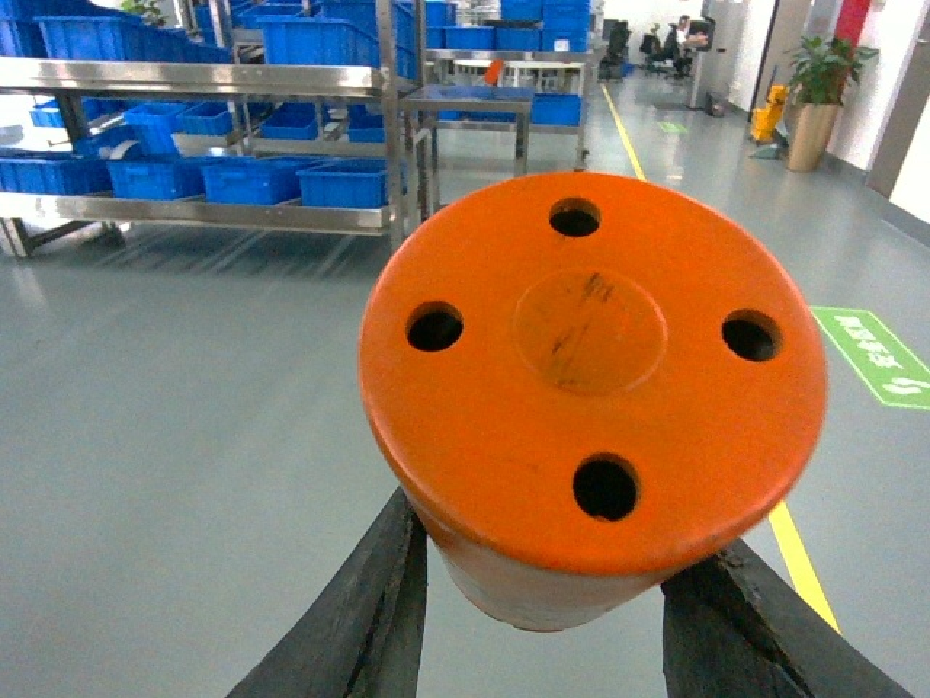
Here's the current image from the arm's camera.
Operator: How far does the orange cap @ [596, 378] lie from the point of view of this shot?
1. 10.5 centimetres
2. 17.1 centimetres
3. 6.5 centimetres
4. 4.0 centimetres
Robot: 3. 6.5 centimetres
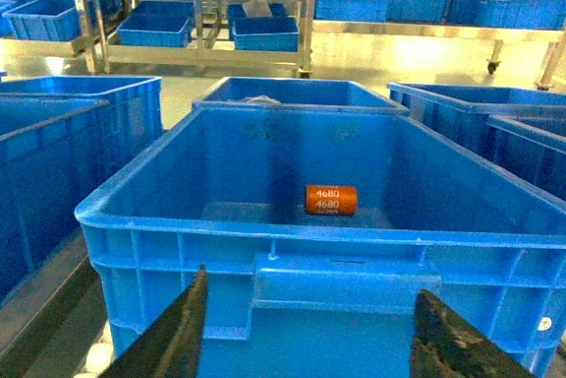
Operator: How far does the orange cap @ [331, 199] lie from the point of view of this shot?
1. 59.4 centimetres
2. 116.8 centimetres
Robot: 1. 59.4 centimetres
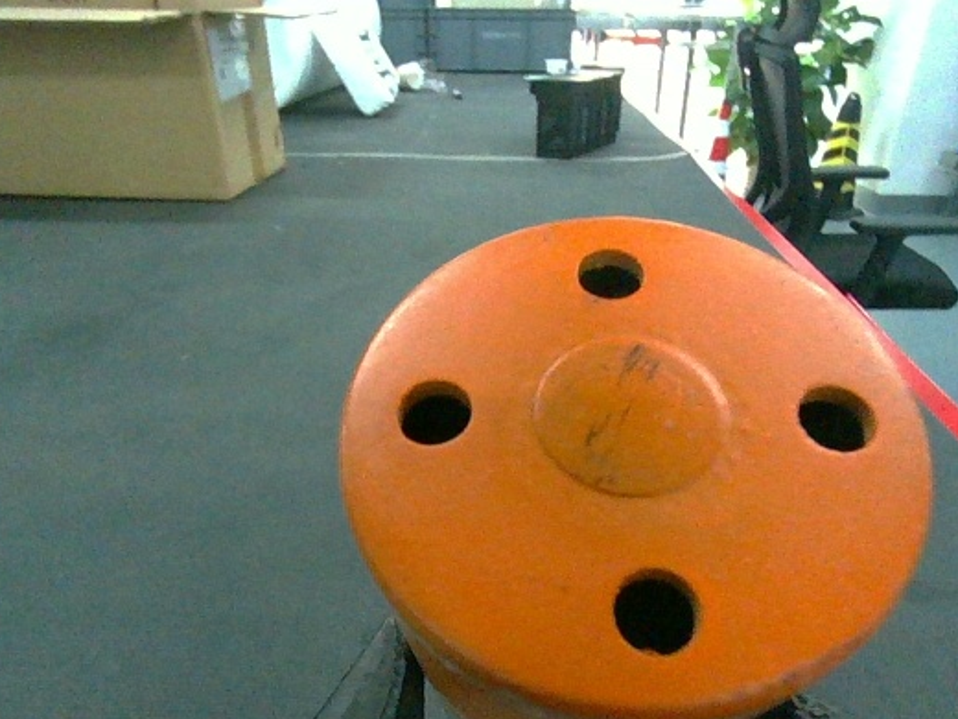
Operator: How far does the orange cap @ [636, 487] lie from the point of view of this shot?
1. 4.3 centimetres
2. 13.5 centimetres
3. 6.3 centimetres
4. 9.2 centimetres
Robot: 3. 6.3 centimetres
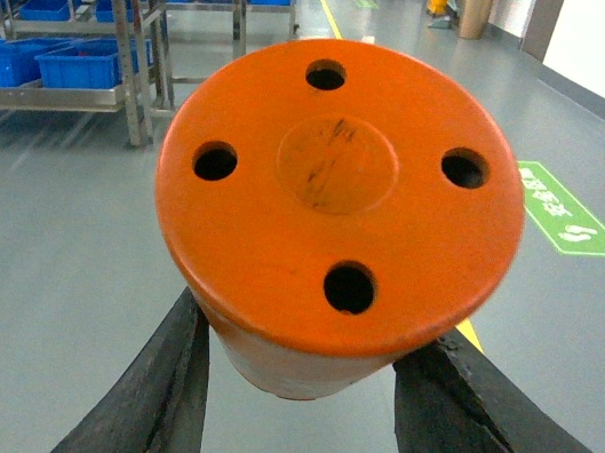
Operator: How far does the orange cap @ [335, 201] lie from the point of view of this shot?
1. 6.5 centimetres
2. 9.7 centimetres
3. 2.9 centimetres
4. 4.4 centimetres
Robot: 1. 6.5 centimetres
